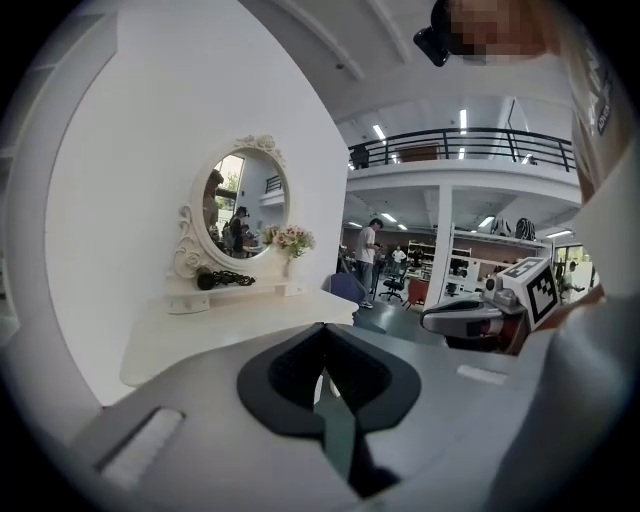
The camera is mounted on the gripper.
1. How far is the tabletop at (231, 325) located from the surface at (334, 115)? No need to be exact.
Around 5.5 m.
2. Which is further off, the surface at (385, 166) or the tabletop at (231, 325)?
I think the surface at (385, 166).
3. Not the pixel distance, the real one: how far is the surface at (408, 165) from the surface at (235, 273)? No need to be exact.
3.2 m or so.
